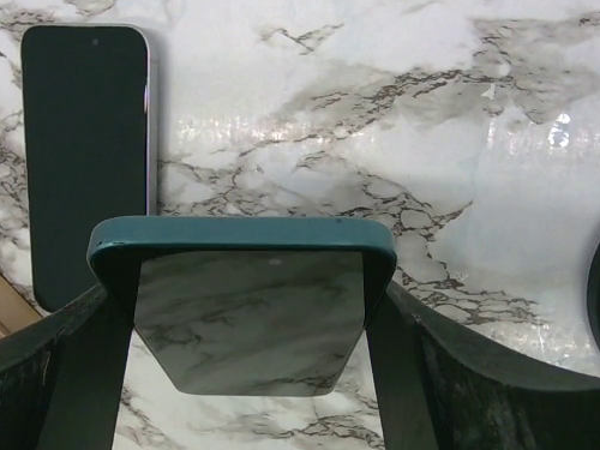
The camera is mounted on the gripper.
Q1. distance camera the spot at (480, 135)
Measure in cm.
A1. The camera is 19.1 cm from the spot at (480, 135).

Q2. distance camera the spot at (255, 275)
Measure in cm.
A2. The camera is 11.0 cm from the spot at (255, 275).

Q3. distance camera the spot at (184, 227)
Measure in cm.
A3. The camera is 10.0 cm from the spot at (184, 227).

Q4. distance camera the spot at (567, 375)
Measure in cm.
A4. The camera is 7.3 cm from the spot at (567, 375).

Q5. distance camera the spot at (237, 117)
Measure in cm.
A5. The camera is 21.0 cm from the spot at (237, 117).

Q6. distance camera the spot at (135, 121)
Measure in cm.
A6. The camera is 21.0 cm from the spot at (135, 121).

